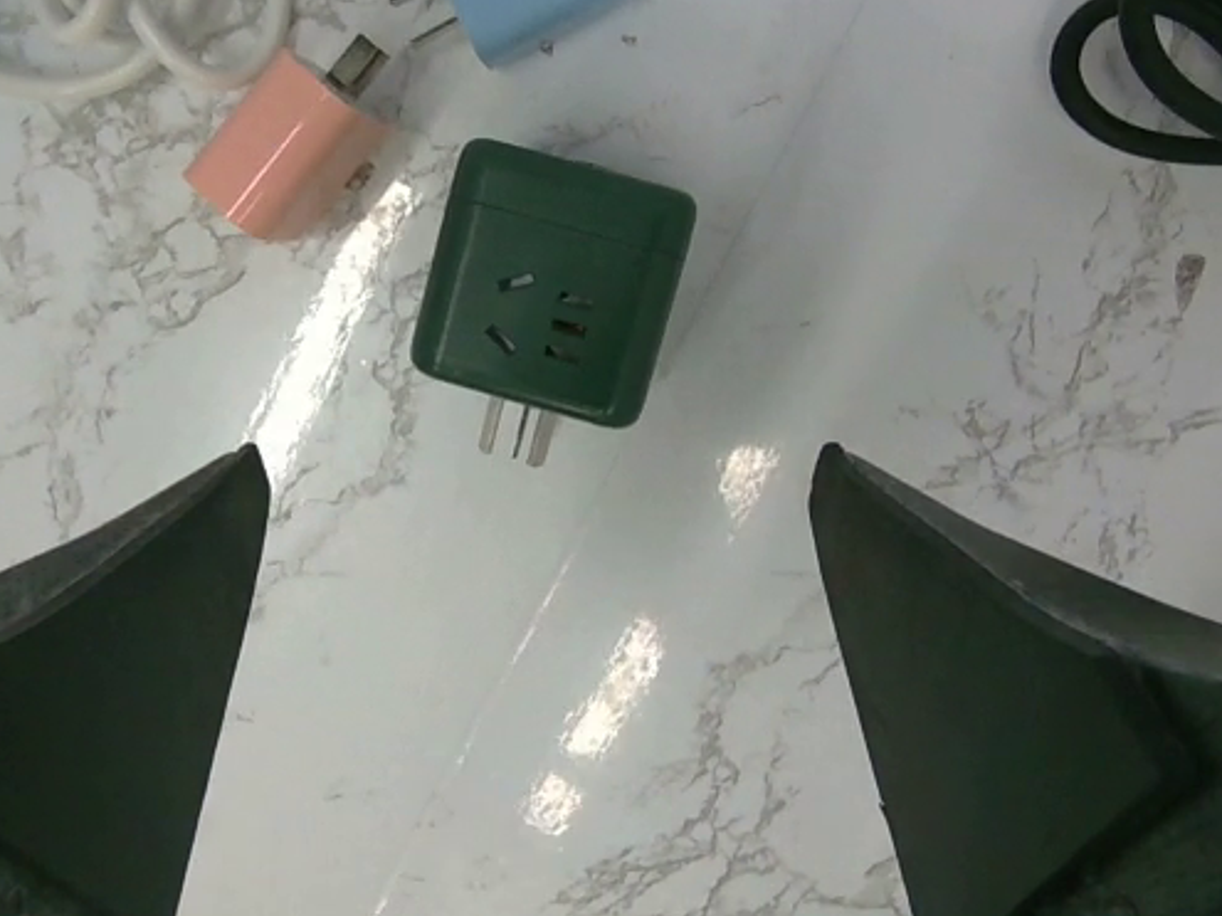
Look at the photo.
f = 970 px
**Question:** State whether the pink plug lies to the right or left of the dark green cube plug adapter as seen in the image.
**Answer:** Left

**Question:** For grasp planning: is the width of the dark green cube plug adapter less than 0.02 m?
**Answer:** No

